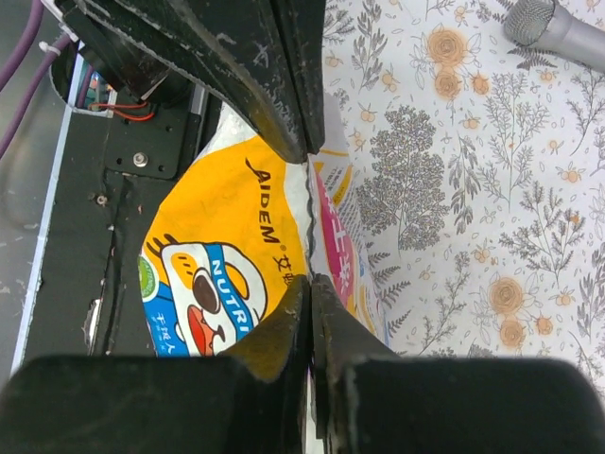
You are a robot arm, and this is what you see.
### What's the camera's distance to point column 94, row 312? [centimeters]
Around 39.6 centimeters

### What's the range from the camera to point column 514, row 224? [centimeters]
Around 44.2 centimeters

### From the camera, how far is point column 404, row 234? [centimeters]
Around 43.1 centimeters

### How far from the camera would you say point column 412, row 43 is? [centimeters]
Around 44.4 centimeters

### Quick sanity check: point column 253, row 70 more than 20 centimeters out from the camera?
No

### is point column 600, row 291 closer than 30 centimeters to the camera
No

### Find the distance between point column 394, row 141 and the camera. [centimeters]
Around 43.6 centimeters

